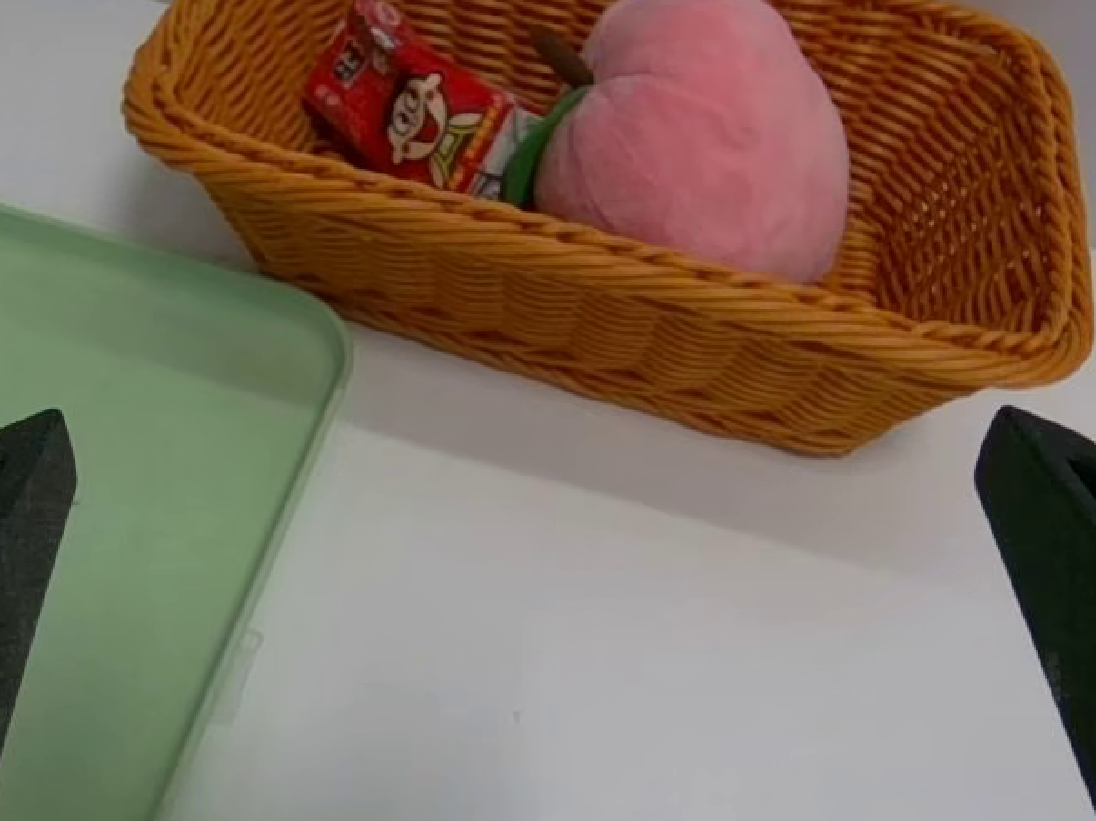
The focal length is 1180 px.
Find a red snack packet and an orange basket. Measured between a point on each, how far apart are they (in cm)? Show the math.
Red snack packet: pixel (431, 124), depth ~ 40.6 cm
Orange basket: pixel (786, 365), depth ~ 35.2 cm
Gap across the image ~ 13.8 cm
Depth gap = 40.6 - 35.2 = 5.4 cm
Straight-line distance = sqrt(gap across the image**2 + depth gap**2) = sqrt(13.8**2 + 5.4**2) = 14.8 cm
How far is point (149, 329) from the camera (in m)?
0.402
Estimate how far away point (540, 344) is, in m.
0.393
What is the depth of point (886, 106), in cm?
45.0
